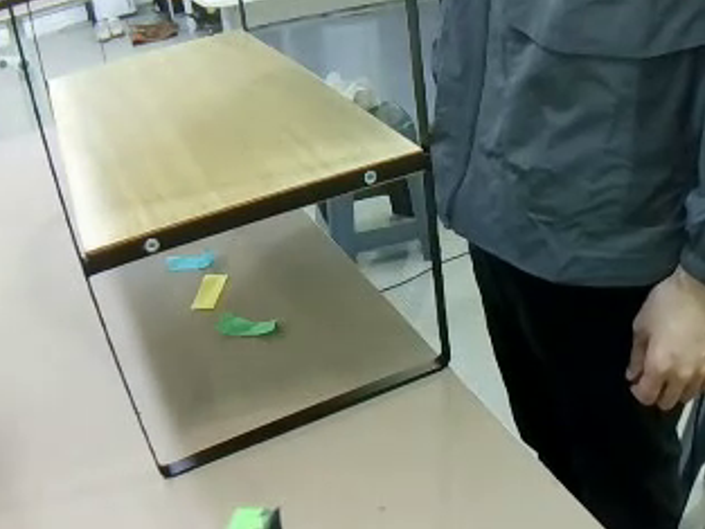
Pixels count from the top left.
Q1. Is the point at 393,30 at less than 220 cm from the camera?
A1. No.

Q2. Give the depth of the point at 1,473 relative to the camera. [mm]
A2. 518 mm.

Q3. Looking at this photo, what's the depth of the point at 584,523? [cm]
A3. 41.9 cm.

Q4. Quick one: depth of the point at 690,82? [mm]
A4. 540 mm.

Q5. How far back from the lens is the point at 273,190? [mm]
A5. 452 mm.

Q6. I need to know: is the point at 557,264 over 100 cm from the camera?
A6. No.

